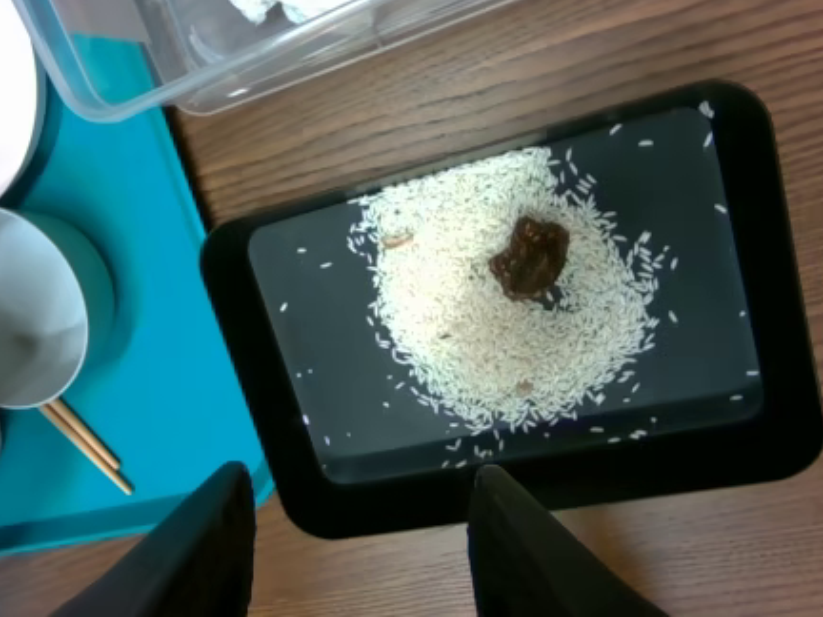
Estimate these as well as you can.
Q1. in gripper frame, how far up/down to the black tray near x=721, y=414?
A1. Down by 12.9 cm

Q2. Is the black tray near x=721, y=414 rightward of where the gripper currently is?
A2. Yes

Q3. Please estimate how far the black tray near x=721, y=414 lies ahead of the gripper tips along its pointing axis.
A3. 19.0 cm

